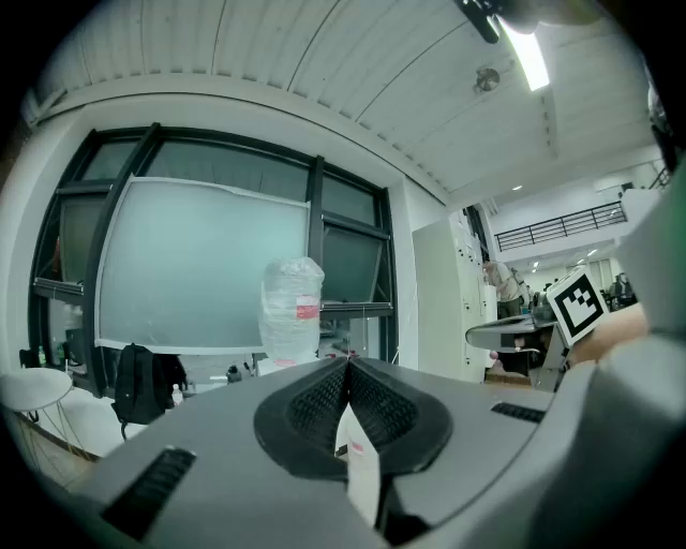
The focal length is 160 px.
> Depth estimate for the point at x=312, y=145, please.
approx. 51.6 inches
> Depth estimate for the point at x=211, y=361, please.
approx. 40.1 inches
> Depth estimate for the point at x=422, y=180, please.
approx. 76.3 inches
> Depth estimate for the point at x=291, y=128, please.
approx. 43.5 inches
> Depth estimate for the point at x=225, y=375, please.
approx. 41.6 inches
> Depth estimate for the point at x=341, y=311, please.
approx. 52.7 inches
